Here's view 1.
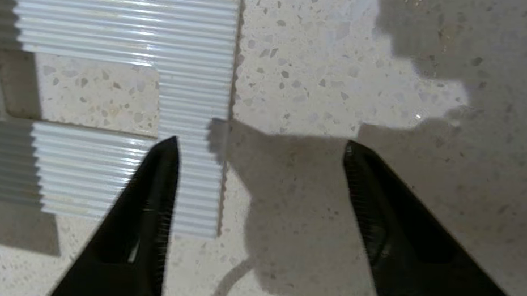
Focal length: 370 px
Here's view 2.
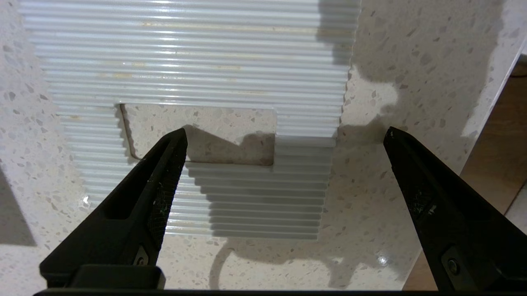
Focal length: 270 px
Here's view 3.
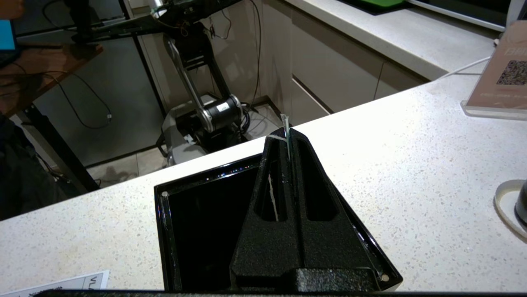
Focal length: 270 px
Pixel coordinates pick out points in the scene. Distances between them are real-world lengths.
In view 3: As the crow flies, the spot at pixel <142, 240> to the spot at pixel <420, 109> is 51.2 centimetres.
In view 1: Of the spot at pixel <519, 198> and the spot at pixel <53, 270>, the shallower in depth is the spot at pixel <519, 198>.
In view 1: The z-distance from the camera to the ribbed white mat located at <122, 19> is 13.5 centimetres.
